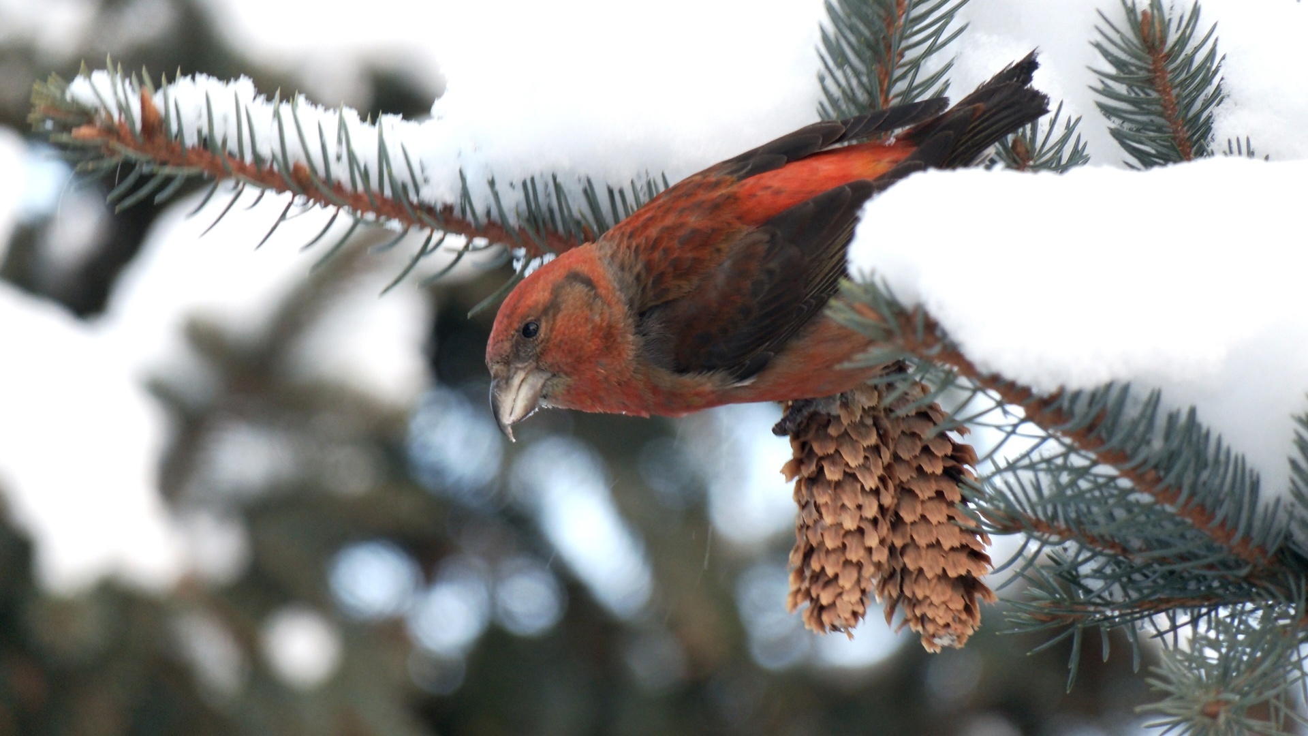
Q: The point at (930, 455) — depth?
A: That's 33.5 centimetres.
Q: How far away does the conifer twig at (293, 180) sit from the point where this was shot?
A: The camera is 32.6 centimetres from the conifer twig at (293, 180).
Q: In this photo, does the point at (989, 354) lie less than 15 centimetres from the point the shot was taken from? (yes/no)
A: no
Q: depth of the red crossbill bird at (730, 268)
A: It's about 36.8 centimetres away.
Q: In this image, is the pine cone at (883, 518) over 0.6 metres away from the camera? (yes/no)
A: no
